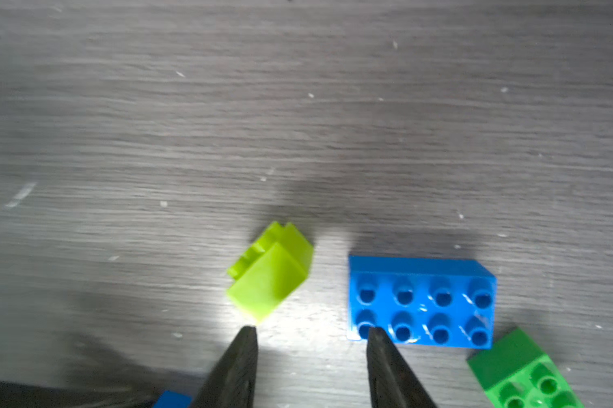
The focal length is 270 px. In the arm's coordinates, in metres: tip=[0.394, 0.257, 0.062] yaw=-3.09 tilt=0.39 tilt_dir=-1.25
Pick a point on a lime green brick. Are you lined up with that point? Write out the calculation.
Lime green brick: at (272, 267)
Going straight down, the gripper lands at: (331, 279)
Gap right in the picture ~ -0.024 m
Gap up in the picture ~ 0.015 m
Picture right, in the arm's axes = (cos(yaw), sin(yaw)) = (cos(-3.09), sin(-3.09)) = (-0.999, -0.052)
Picture up, in the arm's axes = (-sin(yaw), cos(yaw)) = (0.052, -0.999)
Move = gap right * picture right + gap up * picture up = -0.024 * (-0.999, -0.052) + 0.015 * (0.052, -0.999) = (0.025, -0.014) m
Target = tip + move = (0.394, 0.257) + (0.025, -0.014) = (0.419, 0.243) m
Length of the move = sqrt(0.025**2 + (-0.014)**2) = 0.029 m
Lined up (within 0.02 m)? 0.029 >= 0.02, so no
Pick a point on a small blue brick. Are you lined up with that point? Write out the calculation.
Small blue brick: at (426, 299)
Going straight down, the gripper lands at: (331, 279)
Gap right in the picture ~ 0.042 m
Gap up in the picture ~ 0.002 m
Picture right, in the arm's axes = (cos(yaw), sin(yaw)) = (cos(-3.09), sin(-3.09)) = (-0.999, -0.052)
Picture up, in the arm's axes = (-sin(yaw), cos(yaw)) = (0.052, -0.999)
Move = gap right * picture right + gap up * picture up = 0.042 * (-0.999, -0.052) + 0.002 * (0.052, -0.999) = (-0.042, -0.004) m
Target = tip + move = (0.394, 0.257) + (-0.042, -0.004) = (0.352, 0.253) m
Length of the move = sqrt((-0.042)**2 + (-0.004)**2) = 0.042 m
Lined up (within 0.02 m)? 0.042 >= 0.02, so no
